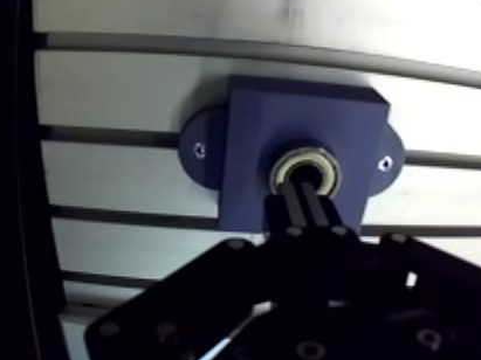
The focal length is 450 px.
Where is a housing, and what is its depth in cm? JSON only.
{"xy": [308, 115], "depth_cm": 20.1}
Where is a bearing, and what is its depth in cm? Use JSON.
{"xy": [308, 158], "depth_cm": 20.1}
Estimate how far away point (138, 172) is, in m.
0.24
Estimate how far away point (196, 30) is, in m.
0.21
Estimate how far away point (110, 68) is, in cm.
21.5
